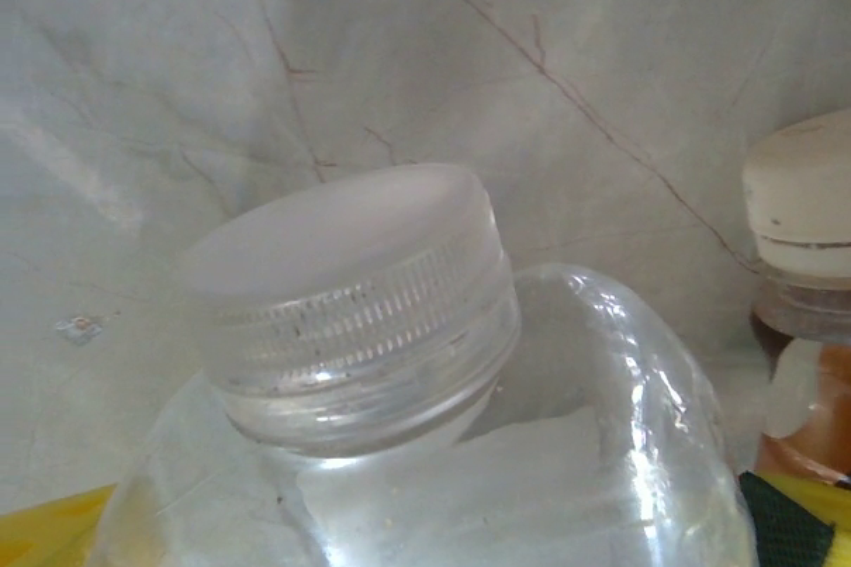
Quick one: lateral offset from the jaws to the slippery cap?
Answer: It's 15 millimeters left.
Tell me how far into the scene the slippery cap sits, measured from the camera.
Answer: About 84 millimeters.
